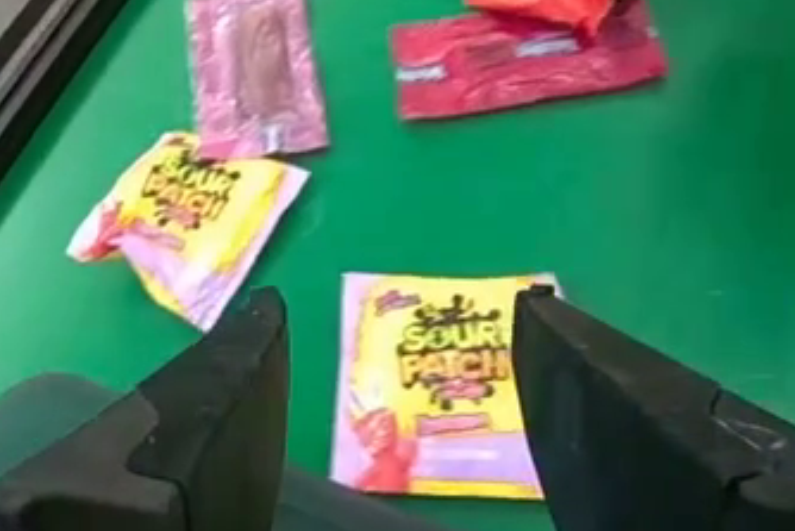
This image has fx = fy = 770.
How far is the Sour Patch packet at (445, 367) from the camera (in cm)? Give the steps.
Physical size ≈ 7.9 cm
Opposite edges: (438, 497), (450, 276)
Apparent size = sqrt((450 - 438)^2 + (497 - 276)^2) = 221 px
Depth = focal length * physical size / apparent size = 770 * 7.9 / 221 = 27.5 cm
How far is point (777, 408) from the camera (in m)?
0.251
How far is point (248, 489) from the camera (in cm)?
7.9
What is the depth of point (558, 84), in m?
0.326
